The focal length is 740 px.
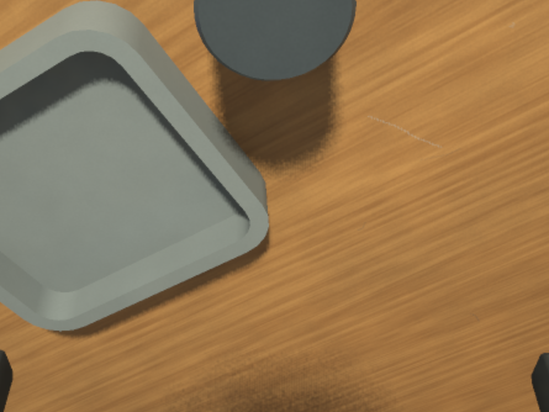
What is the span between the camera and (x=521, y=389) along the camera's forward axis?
382 millimetres

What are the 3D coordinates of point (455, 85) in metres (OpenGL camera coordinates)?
(0.062, 0.041, -0.256)

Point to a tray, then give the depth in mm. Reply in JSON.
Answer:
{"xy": [70, 172], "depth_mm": 267}

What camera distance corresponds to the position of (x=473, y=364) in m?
0.365

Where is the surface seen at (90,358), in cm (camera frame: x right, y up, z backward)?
(-8.7, -7.2, -34.6)

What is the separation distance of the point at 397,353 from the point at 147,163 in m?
0.163

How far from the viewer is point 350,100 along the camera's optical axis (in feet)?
0.844

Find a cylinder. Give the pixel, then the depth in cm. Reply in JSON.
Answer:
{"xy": [273, 5], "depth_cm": 17.5}

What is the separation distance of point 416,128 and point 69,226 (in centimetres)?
13.7

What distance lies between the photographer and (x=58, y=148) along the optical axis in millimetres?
260

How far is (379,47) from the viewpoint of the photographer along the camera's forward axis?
244mm

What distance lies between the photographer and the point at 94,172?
0.268 m

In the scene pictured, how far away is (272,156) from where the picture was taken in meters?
0.271

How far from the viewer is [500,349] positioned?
0.358 meters

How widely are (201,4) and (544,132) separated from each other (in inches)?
6.00
